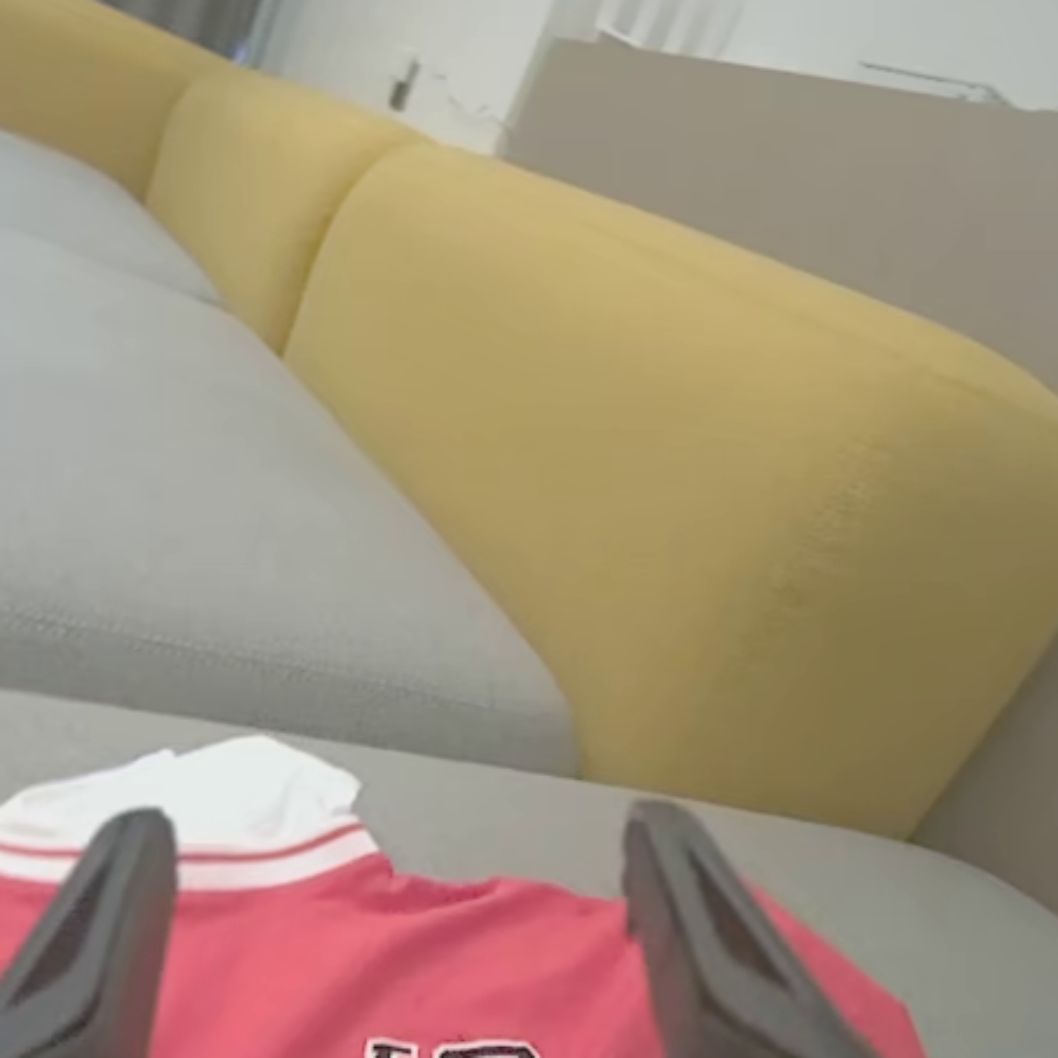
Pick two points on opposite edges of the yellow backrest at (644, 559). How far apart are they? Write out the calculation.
True size ≈ 41.2 cm
Edges: (578, 732), (760, 259)
Size in pixels = √((760 - 578)² + (732 - 259)²) = 507 px
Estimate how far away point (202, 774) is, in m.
0.44
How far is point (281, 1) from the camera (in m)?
2.97
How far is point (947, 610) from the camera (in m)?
0.82
